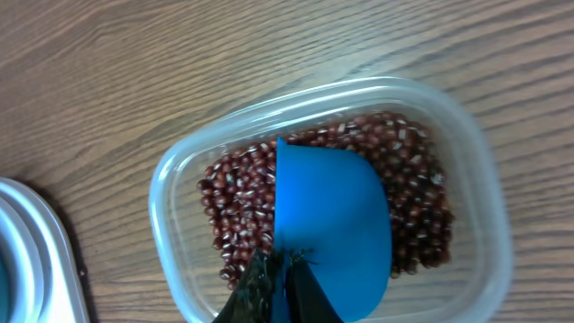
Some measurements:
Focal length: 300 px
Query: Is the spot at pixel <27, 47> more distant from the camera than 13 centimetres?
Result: yes
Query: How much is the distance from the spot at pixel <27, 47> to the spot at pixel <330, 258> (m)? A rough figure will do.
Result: about 0.32 metres
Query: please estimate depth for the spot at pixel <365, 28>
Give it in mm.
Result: about 187 millimetres
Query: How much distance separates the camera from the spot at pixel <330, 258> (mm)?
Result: about 105 millimetres
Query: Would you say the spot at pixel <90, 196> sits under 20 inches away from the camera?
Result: yes
